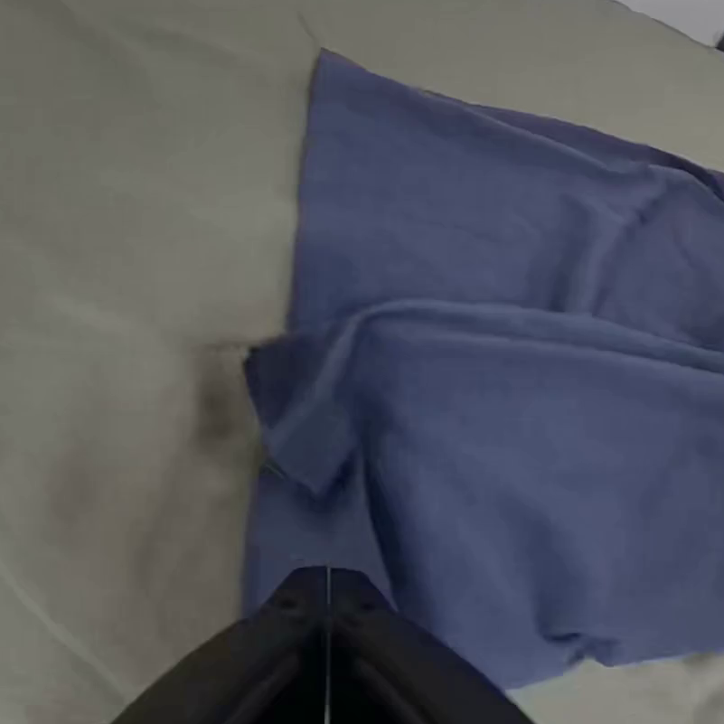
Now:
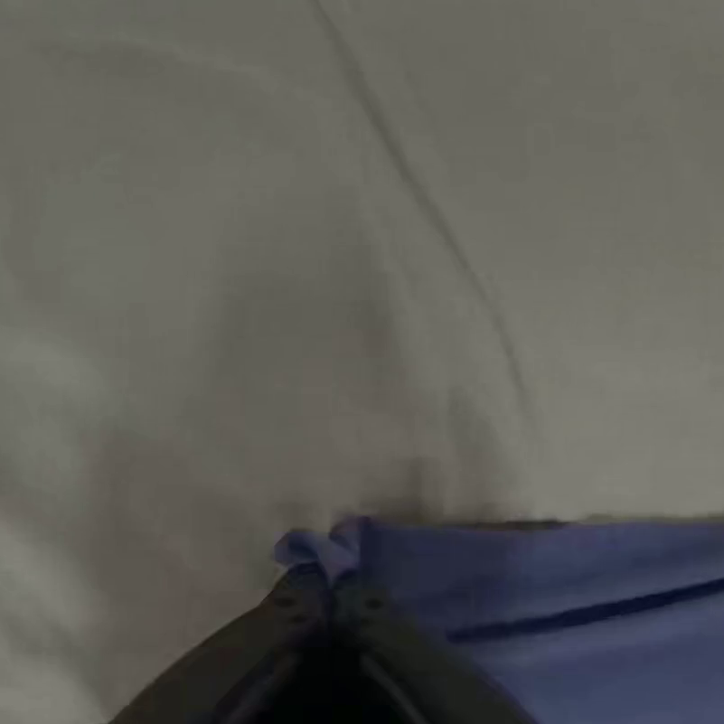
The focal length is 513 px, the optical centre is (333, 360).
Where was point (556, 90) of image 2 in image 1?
[466, 88]
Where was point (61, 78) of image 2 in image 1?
[135, 45]
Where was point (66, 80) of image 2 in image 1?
[139, 47]
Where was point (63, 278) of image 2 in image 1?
[153, 147]
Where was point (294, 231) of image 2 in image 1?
[295, 139]
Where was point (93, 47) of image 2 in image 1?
[155, 29]
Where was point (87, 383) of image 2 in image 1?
[171, 195]
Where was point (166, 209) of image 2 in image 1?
[218, 121]
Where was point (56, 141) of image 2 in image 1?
[138, 80]
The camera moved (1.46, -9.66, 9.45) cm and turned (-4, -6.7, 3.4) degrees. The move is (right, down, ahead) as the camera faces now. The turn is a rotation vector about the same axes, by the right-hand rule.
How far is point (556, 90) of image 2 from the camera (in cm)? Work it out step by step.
In image 1: (466, 88)
Lens distortion: too large to triangulate
Estimated depth ≈ 20.9 cm
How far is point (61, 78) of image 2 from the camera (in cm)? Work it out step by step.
In image 1: (135, 45)
Lens distortion: too large to triangulate
Estimated depth ≈ 20.3 cm
